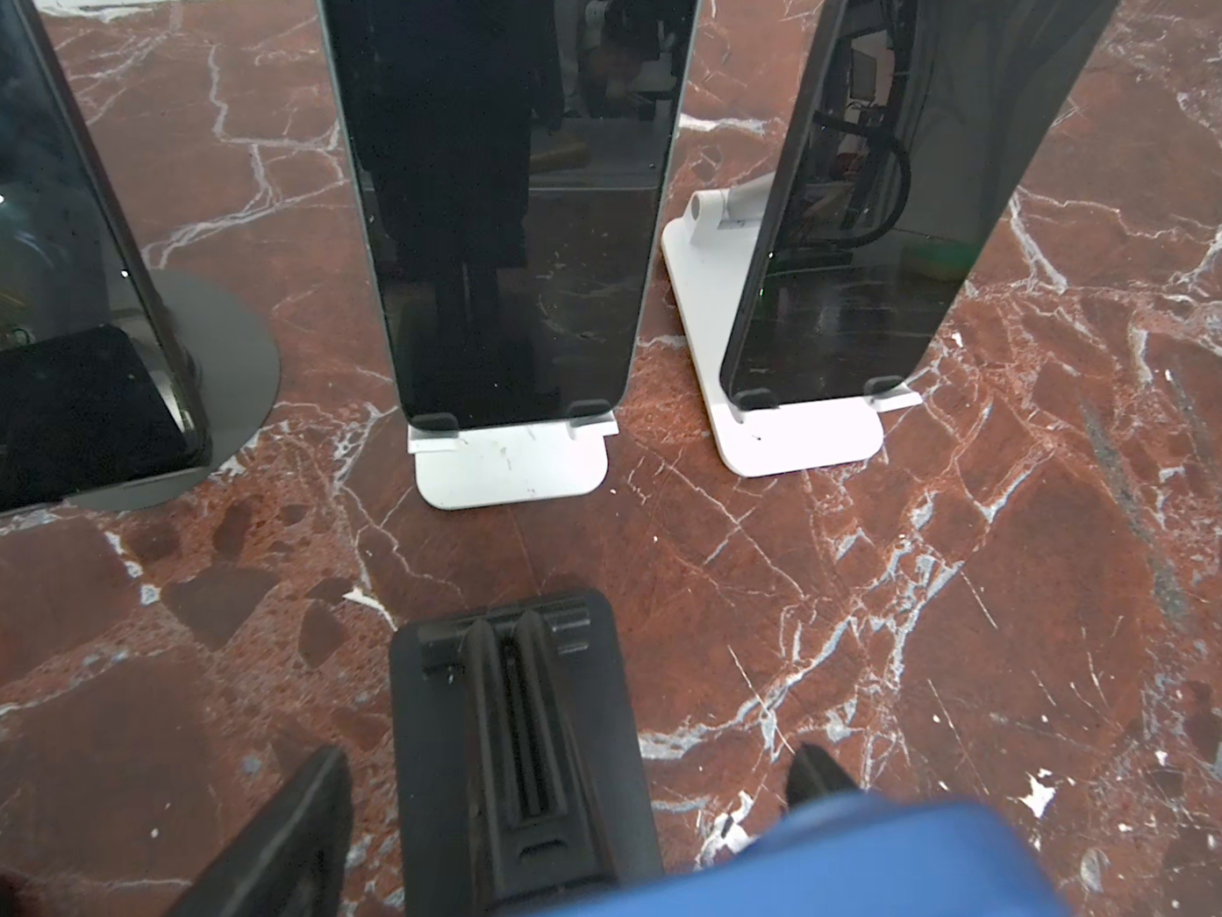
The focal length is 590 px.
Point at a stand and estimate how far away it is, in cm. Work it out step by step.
Pixel: (543, 460)
Endpoints: (415, 470), (607, 455)
Size in the image = √((607 - 415)² + (470 - 455)²) = 193 px
Real size ≈ 6.7 cm
Depth = focal length × real size / size in the image = 590 × 6.7 / 193 = 20.5 cm
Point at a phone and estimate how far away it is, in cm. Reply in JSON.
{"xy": [964, 14], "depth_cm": 12.9}
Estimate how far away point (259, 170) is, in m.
0.246
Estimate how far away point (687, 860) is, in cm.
17.4
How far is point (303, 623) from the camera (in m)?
0.185
